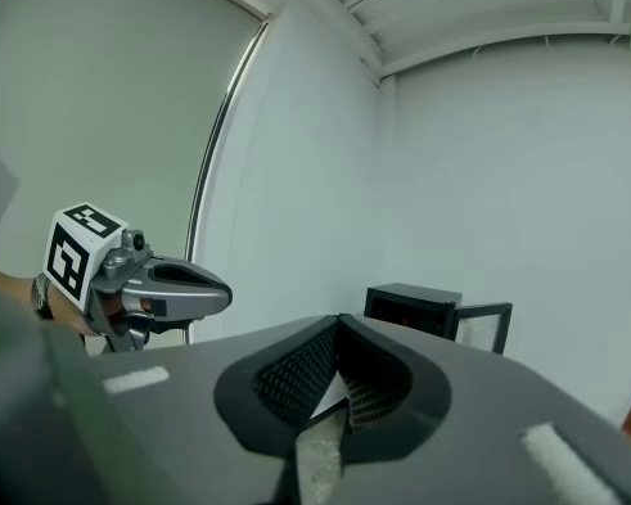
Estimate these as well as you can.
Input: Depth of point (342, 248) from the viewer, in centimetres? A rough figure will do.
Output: 115 cm
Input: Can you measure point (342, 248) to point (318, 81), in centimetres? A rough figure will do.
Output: 102 cm
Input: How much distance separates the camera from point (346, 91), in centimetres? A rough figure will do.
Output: 104 cm
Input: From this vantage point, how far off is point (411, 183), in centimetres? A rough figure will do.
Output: 116 cm
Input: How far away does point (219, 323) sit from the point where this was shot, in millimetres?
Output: 729 mm
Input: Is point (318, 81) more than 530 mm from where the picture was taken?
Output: Yes
